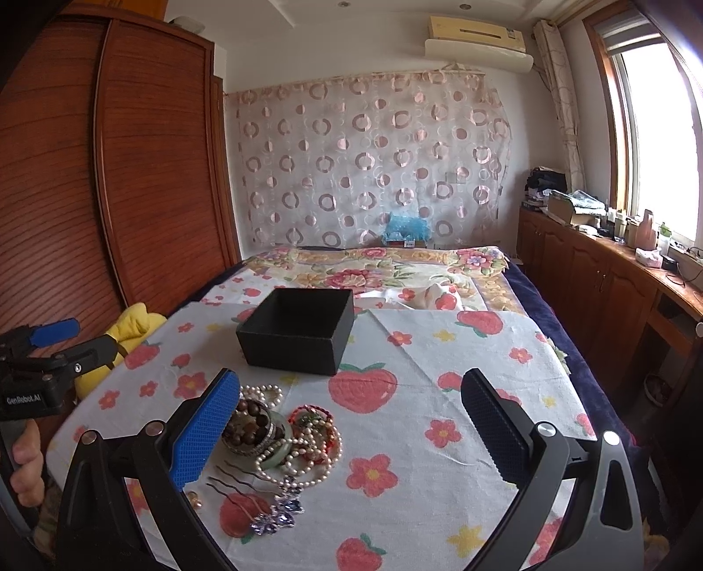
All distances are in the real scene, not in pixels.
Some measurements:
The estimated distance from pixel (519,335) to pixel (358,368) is 24.8 centimetres.
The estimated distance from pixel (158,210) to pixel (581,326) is 214.8 centimetres.
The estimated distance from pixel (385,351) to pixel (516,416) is 28.9 centimetres.
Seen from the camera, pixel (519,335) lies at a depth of 34.9 centimetres.
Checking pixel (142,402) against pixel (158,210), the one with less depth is pixel (142,402).
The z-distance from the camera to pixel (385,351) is 35.4 centimetres.
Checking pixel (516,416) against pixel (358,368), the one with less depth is pixel (516,416).
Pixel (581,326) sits 108.5 centimetres from the camera.
